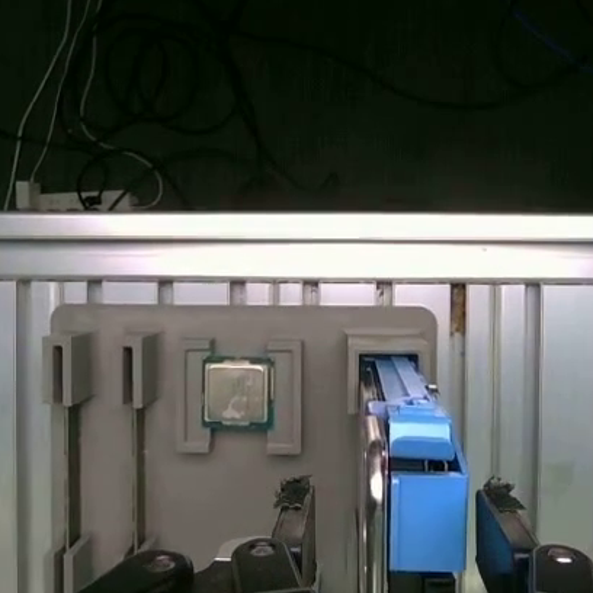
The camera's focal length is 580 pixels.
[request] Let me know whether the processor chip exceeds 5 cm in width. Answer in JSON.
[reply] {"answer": false}
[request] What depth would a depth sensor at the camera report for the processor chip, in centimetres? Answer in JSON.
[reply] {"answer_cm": 29.5}
